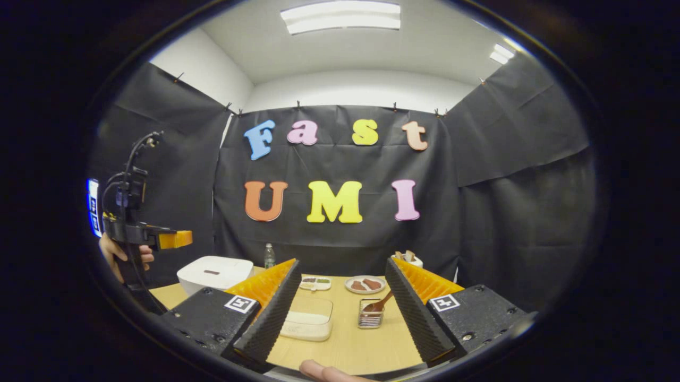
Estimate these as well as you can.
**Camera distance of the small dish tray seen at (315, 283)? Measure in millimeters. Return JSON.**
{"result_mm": 758}

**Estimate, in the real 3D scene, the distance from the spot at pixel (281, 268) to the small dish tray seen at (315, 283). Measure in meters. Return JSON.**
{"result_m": 0.770}

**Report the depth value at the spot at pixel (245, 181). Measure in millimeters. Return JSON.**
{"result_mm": 1130}

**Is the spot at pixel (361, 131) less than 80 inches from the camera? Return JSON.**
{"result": true}

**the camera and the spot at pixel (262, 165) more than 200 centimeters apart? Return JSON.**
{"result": false}

